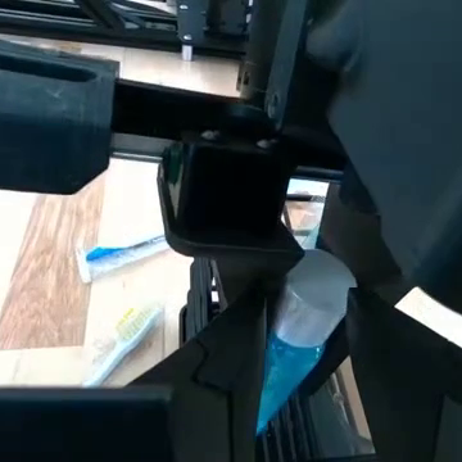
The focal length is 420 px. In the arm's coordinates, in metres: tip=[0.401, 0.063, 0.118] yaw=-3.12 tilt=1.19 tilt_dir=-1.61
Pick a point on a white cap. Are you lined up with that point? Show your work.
White cap: at (316, 290)
Spot straight below the gripper: (307, 303)
Error right in the image ≈ 0.002 m
Error up in the image ≈ 0.005 m
Image right, in the arm's axes = (cos(yaw), sin(yaw)) = (cos(-3.12), sin(-3.12)) = (-1.000, -0.022)
Image up, in the arm's axes = (-sin(yaw), cos(yaw)) = (0.022, -1.000)
Move = error right · image right + error up · image up = 0.002 · (-1.000, -0.022) + 0.005 · (0.022, -1.000) = (-0.002, -0.005) m
New position = tip + move = (0.401, 0.063) + (-0.002, -0.005) = (0.399, 0.058) m
Distance to move = √((-0.002)² + (-0.005)²) = 0.005 m
Lined up (within 0.02 m)? 0.005 < 0.02, so yes
